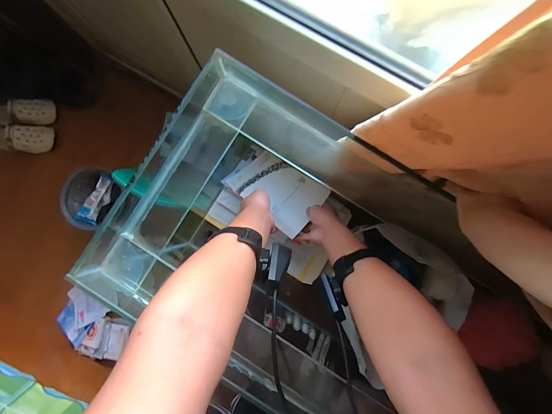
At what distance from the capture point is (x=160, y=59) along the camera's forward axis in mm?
1263

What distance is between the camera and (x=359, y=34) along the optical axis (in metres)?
1.043

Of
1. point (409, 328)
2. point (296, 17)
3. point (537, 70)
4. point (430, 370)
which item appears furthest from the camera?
point (296, 17)

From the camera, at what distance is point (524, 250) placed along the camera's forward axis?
0.200 meters

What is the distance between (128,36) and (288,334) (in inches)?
52.38

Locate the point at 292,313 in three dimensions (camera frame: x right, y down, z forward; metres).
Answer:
(0.043, 0.285, 0.715)

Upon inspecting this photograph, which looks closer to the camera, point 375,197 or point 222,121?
point 222,121

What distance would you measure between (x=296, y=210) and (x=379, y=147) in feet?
0.993

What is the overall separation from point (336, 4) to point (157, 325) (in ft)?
4.078

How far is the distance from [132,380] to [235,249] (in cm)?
16.0

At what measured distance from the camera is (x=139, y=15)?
114.1cm

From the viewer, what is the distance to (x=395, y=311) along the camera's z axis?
11.83 inches

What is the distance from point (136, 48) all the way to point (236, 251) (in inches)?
50.21

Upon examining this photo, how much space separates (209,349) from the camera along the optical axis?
21.0cm

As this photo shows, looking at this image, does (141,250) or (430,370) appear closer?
(430,370)

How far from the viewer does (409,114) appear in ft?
0.673

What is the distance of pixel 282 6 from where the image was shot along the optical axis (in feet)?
1.202

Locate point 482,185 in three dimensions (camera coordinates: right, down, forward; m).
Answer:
(0.219, -0.022, 0.283)

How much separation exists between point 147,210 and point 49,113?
129.2 centimetres

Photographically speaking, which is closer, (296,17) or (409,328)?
(409,328)

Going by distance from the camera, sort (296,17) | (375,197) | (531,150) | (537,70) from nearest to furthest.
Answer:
(537,70), (531,150), (296,17), (375,197)

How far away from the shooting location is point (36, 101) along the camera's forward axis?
1.192 meters

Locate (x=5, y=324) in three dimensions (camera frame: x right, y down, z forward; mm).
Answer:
(-1046, 454, 1031)
